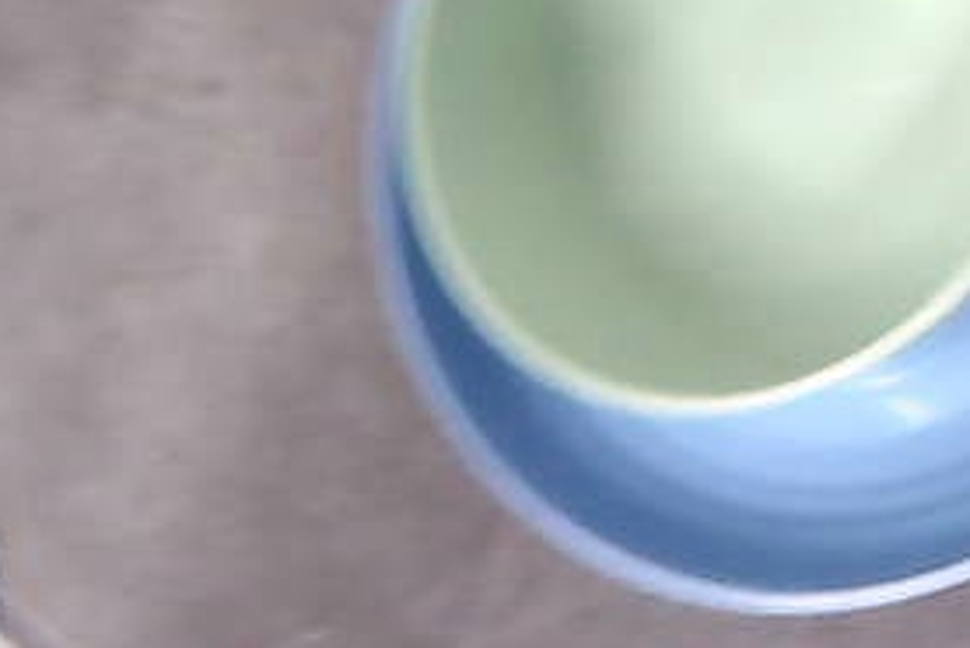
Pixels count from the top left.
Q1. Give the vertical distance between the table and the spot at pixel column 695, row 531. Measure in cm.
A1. 1.8 cm

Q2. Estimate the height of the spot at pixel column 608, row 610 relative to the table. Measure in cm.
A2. 0.0 cm

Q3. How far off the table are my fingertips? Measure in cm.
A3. 18.8 cm

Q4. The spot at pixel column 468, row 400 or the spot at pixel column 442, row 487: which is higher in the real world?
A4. the spot at pixel column 468, row 400

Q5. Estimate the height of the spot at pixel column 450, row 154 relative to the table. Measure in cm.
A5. 4.9 cm

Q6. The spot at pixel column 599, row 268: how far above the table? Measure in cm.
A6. 3.1 cm

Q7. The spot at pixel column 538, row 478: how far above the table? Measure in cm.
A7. 2.3 cm

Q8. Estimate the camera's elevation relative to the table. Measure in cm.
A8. 29.6 cm

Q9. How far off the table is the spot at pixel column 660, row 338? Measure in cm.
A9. 3.9 cm

